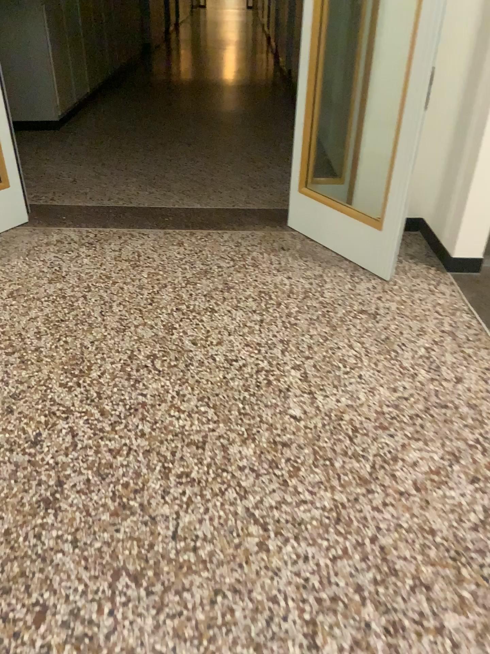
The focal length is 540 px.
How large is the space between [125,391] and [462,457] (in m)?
1.29

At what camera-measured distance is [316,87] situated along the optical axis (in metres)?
3.09

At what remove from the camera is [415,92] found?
2.45 metres

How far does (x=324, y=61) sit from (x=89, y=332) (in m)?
2.21

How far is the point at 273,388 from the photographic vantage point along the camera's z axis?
221 cm

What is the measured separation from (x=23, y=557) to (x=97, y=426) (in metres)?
0.54

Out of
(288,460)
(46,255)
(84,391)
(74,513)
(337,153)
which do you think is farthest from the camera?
(337,153)

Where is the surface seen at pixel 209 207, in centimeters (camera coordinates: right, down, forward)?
(-24, -79, 379)

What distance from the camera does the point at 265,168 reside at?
15.1 feet

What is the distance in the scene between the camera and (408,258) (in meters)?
3.25

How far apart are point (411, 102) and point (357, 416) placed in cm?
146

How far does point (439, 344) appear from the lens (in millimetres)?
2488

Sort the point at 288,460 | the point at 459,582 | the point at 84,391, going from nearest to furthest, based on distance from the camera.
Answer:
the point at 459,582 → the point at 288,460 → the point at 84,391

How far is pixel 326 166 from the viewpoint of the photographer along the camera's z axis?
371 centimetres

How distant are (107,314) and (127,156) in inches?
108

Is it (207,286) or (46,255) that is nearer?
(207,286)

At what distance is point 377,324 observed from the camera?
8.62ft

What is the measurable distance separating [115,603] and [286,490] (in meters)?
0.62

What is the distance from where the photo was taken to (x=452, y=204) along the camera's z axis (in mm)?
3023

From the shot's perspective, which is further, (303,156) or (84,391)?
(303,156)

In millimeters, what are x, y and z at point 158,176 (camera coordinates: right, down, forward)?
(-702, -1176, 4438)

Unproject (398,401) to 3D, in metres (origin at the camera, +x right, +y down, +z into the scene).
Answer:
(0.62, 0.32, 2.16)
